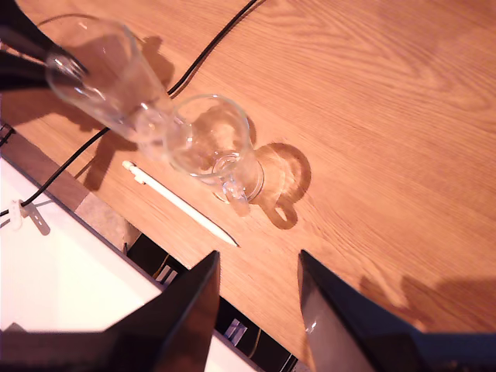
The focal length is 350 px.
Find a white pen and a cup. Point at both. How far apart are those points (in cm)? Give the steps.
White pen: pixel (142, 177), depth ≈ 36.2 cm
Cup: pixel (215, 154), depth ≈ 36.2 cm
Offset in the image plane ≈ 7.9 cm
Depth offset = 36.2 − 36.2 = 0.0 cm
Straight-line distance = √(offset in the image plane² + depth offset²) = √(7.9² + 0.0²) = 7.9 cm
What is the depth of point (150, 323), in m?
0.082
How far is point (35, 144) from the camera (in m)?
0.399
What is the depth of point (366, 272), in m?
0.312
